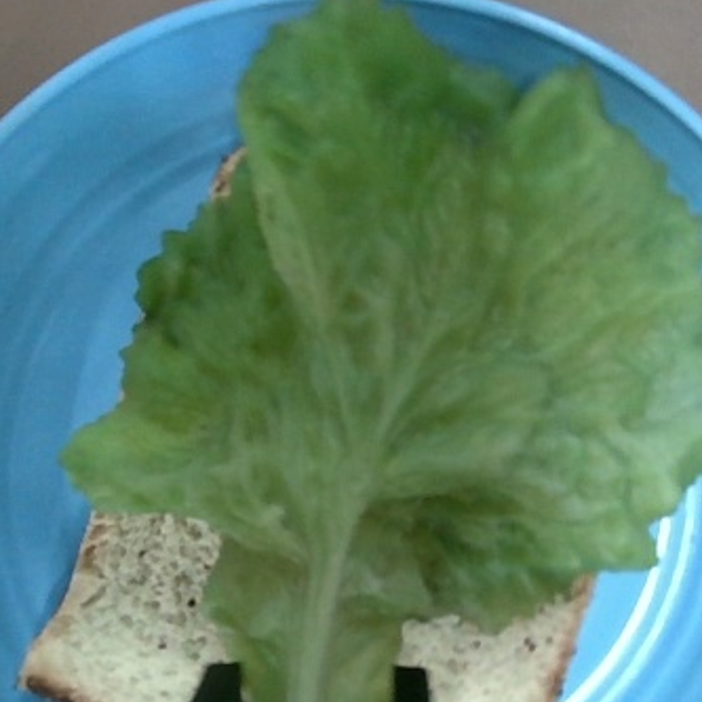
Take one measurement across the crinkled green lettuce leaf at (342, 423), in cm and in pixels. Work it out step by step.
True size ≈ 9.3 cm
Edge pixels: (159, 255), (541, 605)
Size in pixels = √((541 − 159)² + (605 − 255)²) = 518 px
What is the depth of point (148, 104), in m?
0.16
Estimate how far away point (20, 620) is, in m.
0.18
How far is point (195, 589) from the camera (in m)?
0.17
